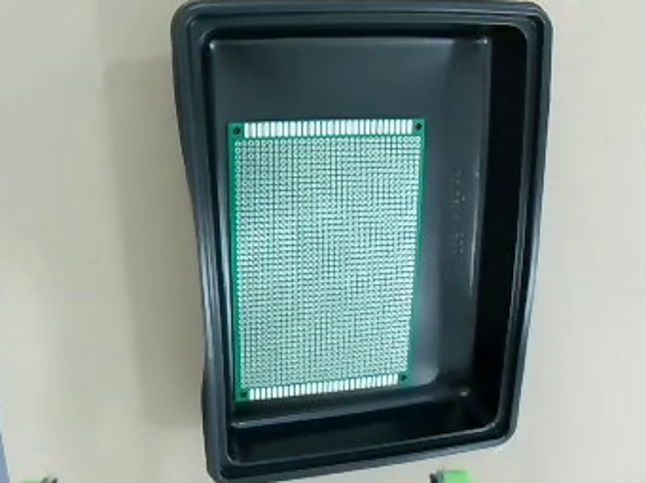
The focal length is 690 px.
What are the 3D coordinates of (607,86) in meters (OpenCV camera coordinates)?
(0.133, -0.072, 0.295)

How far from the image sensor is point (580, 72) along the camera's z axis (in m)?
0.289

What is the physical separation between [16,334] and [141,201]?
0.251 ft

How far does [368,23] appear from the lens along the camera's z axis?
233 millimetres

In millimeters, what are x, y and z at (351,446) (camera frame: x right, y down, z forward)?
(13, 87, 284)

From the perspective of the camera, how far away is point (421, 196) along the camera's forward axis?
0.280 meters

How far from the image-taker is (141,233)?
259 millimetres

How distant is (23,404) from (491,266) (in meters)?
0.209

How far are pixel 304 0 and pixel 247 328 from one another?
0.436ft

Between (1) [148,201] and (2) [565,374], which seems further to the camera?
(2) [565,374]

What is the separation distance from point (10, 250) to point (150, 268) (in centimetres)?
5.7

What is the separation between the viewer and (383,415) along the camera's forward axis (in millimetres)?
302

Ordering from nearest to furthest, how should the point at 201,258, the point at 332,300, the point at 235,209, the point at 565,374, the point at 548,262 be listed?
the point at 201,258
the point at 235,209
the point at 332,300
the point at 548,262
the point at 565,374

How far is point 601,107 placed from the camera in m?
0.297

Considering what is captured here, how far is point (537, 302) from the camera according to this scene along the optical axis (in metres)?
0.318

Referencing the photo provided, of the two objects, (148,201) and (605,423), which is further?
(605,423)

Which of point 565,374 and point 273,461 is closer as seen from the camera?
point 273,461

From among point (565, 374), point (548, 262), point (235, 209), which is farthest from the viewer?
point (565, 374)

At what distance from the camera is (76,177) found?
0.247 metres

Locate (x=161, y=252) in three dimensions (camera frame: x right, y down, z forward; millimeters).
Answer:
(-63, 4, 264)

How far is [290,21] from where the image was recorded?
0.728 ft

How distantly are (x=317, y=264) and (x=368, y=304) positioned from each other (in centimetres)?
3.0

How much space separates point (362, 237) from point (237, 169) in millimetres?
60
